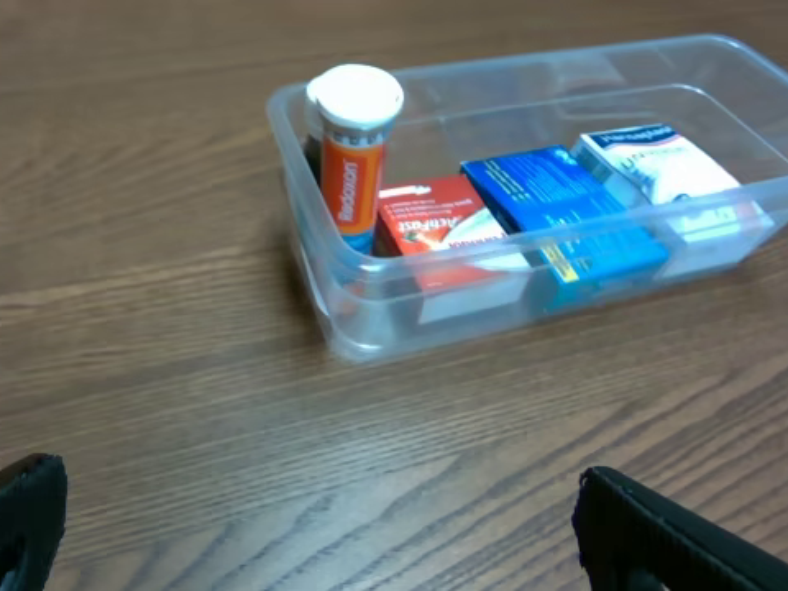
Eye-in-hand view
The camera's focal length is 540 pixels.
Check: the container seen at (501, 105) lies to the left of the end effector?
no
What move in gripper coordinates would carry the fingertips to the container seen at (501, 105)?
115 millimetres right, 33 millimetres up, 280 millimetres forward
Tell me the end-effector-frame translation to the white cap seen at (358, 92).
16 millimetres right, 52 millimetres up, 152 millimetres forward
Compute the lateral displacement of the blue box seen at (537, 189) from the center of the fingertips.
141 millimetres right
